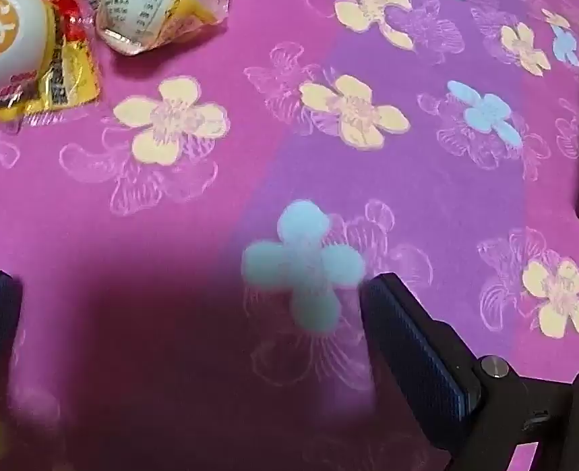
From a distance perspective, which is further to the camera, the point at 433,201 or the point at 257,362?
the point at 433,201

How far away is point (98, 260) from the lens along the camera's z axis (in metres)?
0.113

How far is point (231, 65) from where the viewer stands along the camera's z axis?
6.22 inches

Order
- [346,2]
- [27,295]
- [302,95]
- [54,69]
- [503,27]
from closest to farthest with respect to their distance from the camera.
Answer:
[27,295] < [54,69] < [302,95] < [346,2] < [503,27]

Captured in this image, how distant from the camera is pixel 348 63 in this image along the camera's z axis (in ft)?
0.563

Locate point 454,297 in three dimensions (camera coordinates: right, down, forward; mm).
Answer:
(56, 22, 132)

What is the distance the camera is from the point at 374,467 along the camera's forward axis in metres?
0.104

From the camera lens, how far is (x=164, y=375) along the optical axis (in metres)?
0.104

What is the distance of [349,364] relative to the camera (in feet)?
0.383

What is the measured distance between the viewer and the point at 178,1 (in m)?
0.128

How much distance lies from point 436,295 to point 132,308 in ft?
0.310

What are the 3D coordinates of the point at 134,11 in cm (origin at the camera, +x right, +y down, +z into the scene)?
(-5.3, -8.0, 12.5)

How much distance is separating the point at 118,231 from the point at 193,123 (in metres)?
0.049

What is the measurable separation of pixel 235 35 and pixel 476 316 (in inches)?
5.86

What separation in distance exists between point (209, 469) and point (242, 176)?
9.1 cm

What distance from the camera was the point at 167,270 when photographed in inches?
4.60

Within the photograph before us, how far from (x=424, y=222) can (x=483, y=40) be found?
0.142 meters

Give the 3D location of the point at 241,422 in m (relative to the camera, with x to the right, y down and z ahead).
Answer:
(-0.010, 0.050, 0.103)

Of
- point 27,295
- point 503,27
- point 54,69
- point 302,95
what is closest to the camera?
point 27,295

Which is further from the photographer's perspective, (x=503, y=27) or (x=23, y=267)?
(x=503, y=27)

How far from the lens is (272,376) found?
0.363ft

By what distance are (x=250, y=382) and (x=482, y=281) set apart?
0.087m

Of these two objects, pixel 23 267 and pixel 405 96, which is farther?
pixel 405 96
